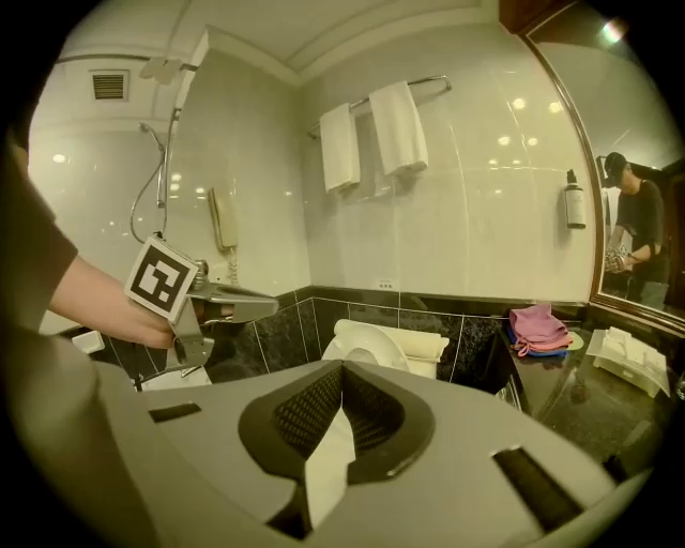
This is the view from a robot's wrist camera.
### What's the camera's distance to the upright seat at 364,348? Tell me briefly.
0.471 meters from the camera.

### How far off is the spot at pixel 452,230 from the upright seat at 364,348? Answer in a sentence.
I get 0.460 meters.

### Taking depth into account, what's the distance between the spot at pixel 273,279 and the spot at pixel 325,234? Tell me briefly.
Approximately 0.307 meters.

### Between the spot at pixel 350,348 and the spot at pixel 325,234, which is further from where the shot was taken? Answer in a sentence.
That would be the spot at pixel 325,234.

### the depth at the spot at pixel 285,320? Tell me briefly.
Looks like 0.715 meters.

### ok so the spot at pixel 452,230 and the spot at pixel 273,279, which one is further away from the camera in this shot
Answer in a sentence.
The spot at pixel 273,279, it's more distant.

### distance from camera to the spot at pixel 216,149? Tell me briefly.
0.396 meters, roughly.

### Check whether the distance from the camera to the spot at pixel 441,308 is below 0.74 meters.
yes

